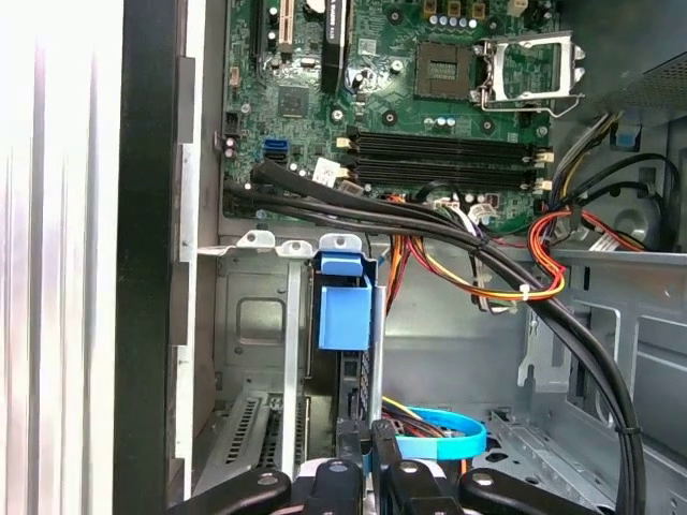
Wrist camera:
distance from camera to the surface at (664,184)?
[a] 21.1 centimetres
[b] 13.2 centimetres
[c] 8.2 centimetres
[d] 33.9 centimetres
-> d
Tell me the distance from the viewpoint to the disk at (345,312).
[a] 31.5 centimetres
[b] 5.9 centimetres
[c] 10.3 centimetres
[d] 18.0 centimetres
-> d
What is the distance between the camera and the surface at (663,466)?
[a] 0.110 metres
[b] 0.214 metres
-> b
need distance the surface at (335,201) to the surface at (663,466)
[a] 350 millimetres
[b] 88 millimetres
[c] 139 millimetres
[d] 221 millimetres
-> d
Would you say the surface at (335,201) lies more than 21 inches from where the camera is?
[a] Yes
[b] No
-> b
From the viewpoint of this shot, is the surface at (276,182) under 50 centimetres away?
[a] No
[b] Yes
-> b
